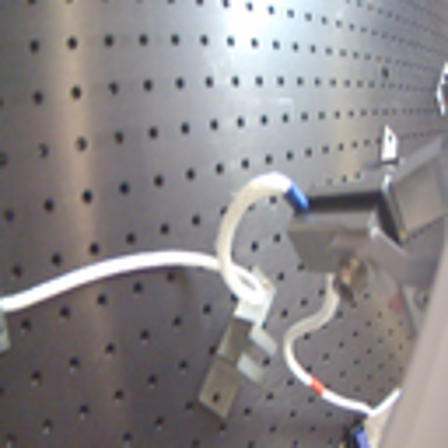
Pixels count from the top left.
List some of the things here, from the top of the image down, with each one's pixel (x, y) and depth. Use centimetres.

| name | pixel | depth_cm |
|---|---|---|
| metal bracket | [390, 152] | 40.3 |
| white cable | [124, 264] | 21.9 |
| metal bracket | [232, 362] | 25.0 |

